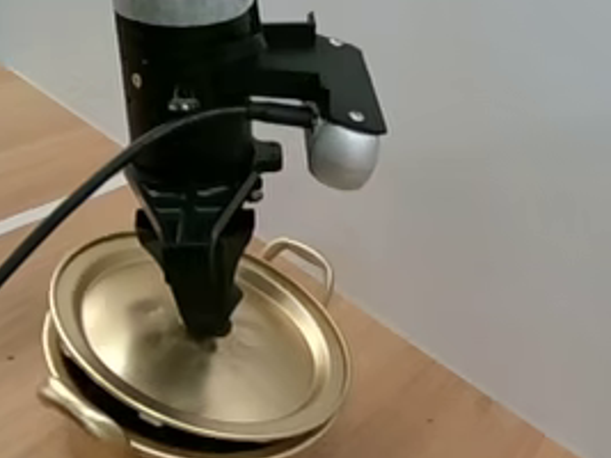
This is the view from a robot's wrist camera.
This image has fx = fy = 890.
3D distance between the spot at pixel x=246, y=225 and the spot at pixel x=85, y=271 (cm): 10.3
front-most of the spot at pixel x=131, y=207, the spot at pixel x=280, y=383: spot at pixel x=280, y=383
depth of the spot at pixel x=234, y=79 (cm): 38.0
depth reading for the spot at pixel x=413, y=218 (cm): 62.3
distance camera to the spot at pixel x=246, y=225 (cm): 42.4
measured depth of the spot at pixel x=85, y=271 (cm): 47.2
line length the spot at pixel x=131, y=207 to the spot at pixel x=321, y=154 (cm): 36.8
